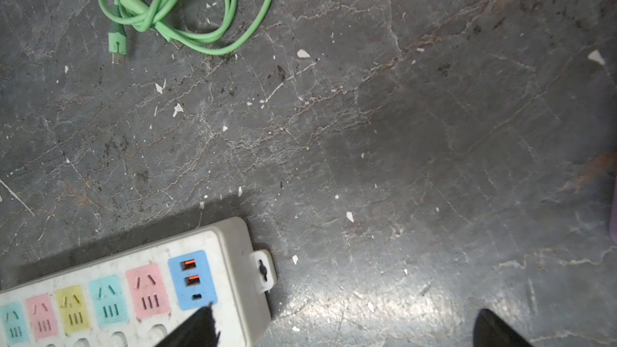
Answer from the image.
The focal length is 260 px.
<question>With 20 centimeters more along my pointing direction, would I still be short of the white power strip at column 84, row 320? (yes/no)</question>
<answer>No</answer>
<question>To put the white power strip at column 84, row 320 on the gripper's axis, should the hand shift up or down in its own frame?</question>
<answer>Down</answer>
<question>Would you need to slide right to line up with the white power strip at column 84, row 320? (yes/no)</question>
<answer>No</answer>
